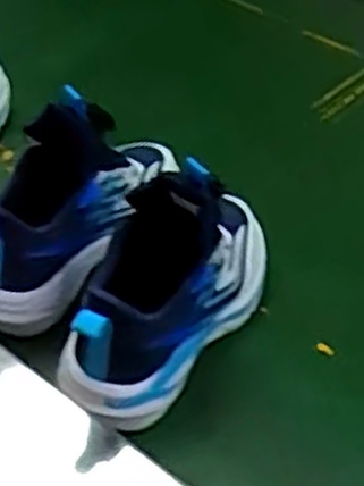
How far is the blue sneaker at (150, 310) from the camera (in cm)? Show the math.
Edge pixels: (239, 196), (70, 398)
True span across the line of sight: about 18.3 cm
Span in the image = sqrt((239 - 70)^2 + (398 - 196)^2) = 263 px
Focal length: about 850 px
Distance from the camera = focal length * true span / span in the image = 850 * 18.3 / 263 = 59.1 cm
